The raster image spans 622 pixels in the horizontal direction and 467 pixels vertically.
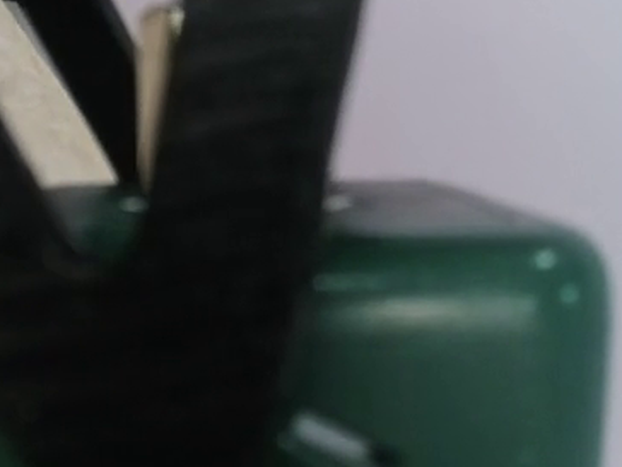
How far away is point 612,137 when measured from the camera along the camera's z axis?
0.511m

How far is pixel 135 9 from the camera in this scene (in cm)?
71.1

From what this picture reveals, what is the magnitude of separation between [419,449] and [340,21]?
1.19 inches

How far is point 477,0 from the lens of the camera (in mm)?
547

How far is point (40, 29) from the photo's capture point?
11.8 cm

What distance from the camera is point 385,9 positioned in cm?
58.3

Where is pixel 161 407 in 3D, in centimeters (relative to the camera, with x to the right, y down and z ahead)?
(-0.8, 1.0, 4.7)

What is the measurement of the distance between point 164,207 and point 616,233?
509 millimetres

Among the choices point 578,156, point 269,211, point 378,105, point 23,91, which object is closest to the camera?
point 269,211

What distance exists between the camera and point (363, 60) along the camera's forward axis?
0.596 metres

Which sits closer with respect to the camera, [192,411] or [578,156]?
[192,411]

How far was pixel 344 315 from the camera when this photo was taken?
0.057 m

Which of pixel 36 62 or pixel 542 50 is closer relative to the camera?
pixel 542 50

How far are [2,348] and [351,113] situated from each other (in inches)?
22.41

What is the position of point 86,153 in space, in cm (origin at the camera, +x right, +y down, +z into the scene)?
(-17.5, -6.2, 66.2)

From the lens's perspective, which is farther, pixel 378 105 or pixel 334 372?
pixel 378 105

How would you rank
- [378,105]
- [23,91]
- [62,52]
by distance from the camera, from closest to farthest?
[62,52] < [378,105] < [23,91]

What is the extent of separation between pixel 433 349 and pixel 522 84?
1.662ft

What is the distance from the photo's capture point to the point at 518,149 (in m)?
0.544

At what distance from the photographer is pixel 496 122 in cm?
55.0

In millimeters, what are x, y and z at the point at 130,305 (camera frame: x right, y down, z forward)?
(-10, 4, 46)

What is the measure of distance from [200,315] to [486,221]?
26 millimetres
